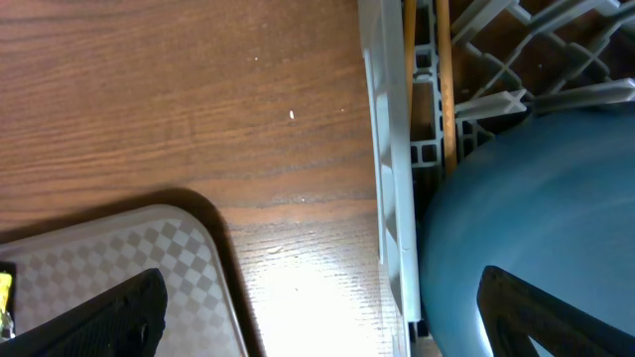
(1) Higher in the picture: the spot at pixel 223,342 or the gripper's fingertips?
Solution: the gripper's fingertips
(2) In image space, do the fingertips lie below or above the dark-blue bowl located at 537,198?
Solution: below
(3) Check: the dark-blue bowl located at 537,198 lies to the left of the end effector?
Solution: no
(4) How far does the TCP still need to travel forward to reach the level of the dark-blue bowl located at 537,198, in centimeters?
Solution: 5.9
